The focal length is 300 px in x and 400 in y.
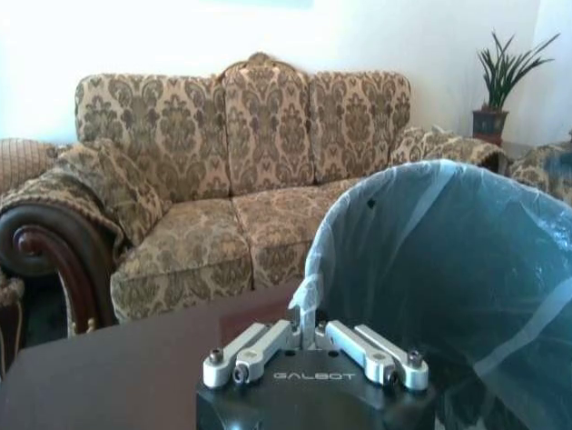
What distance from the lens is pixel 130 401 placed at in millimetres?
578

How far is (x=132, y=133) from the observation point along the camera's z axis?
156.2 cm

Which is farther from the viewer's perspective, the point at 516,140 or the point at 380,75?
the point at 516,140

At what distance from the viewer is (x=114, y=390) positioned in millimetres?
600

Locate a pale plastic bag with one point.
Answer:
[449, 271]

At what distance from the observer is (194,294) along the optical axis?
46.14 inches

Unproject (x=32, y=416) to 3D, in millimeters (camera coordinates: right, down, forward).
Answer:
(-477, 285, 555)

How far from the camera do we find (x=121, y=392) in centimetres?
59.7

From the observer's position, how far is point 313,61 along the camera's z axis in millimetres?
2130

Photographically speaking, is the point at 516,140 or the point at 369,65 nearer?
the point at 369,65

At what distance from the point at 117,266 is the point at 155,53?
112.2 cm

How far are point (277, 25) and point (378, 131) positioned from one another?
869mm

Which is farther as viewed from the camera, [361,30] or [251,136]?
[361,30]

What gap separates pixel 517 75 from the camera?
2.356 metres

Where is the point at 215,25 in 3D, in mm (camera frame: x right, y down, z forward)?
(-450, -906, 1886)

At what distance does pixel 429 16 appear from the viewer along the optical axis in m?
2.343

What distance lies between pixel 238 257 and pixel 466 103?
248.9cm

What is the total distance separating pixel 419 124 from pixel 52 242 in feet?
8.365
